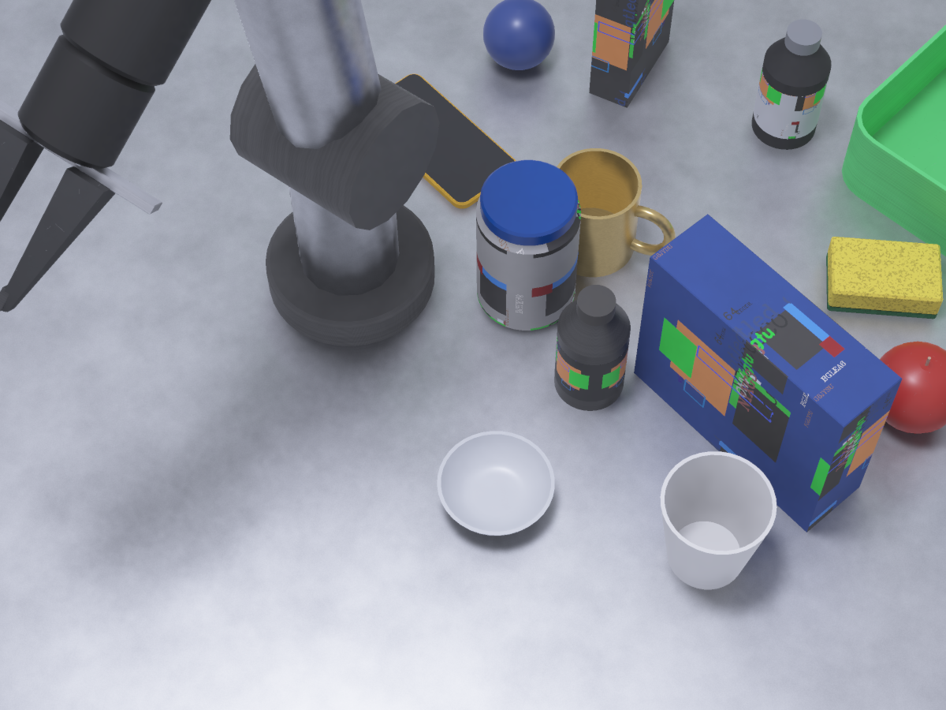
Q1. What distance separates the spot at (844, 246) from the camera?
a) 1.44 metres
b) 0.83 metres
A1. a

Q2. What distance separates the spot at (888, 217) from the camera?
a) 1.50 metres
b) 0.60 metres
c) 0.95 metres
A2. a

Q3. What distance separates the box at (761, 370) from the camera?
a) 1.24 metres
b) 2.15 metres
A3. a

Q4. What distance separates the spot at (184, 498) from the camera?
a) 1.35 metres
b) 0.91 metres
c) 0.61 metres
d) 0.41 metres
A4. a

